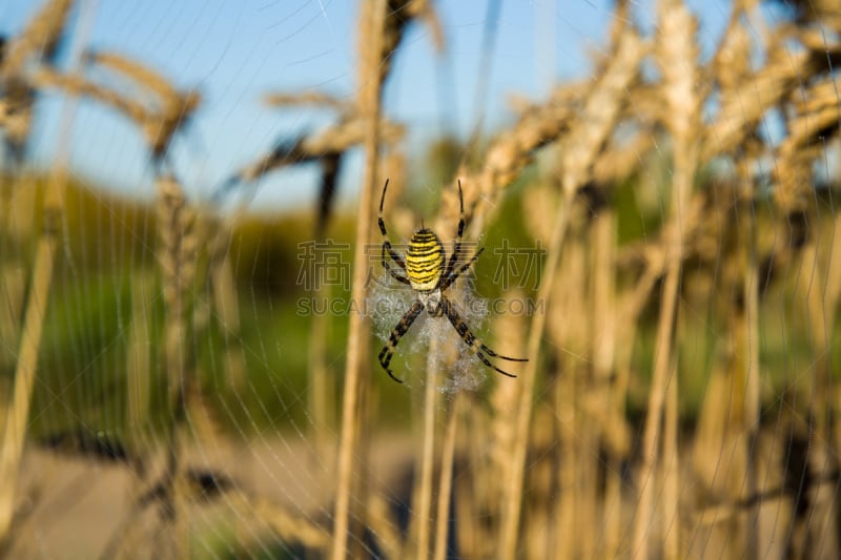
**From where this photo was taken, how far away is the spider at (x=432, y=285)? Roughly is fine. Tell me briefly.**
Close to 0.22 metres.

**In the actual world, the spider at (x=432, y=285) is how far from the surface at (x=479, y=469)? Roughly is fine. Answer in a sentence.**
They're about 0.04 metres apart.

**Find the distance between the surface at (x=479, y=469) and the camera. Roughly is fine. Answer in a sentence.**
The surface at (x=479, y=469) sits about 0.24 metres away.

**camera to the surface at (x=553, y=433) distance pls
Roughly is fine. Tell me briefly.**
Approximately 0.25 metres.

